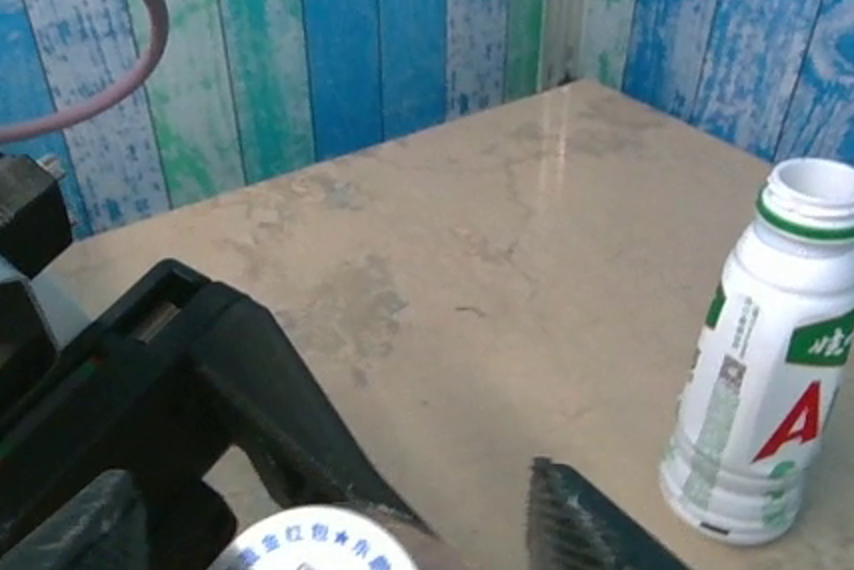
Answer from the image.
Please indicate whether the white-labelled bottle is to the right or left of the gripper jaws in the image.
=> right
Is 10 inches forward too far, in the sense that the gripper's fingertips would go past the white-labelled bottle? (Y/N)
=> Y
